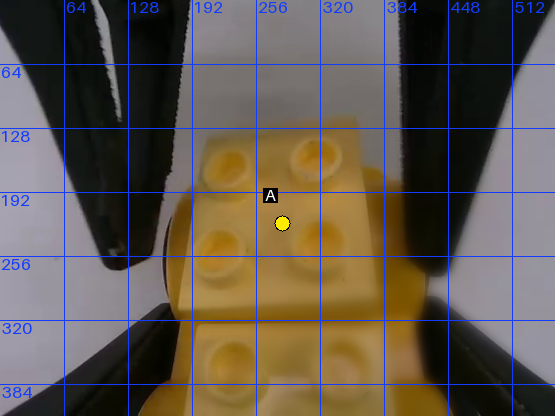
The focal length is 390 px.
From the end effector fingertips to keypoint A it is 1.5 inches.
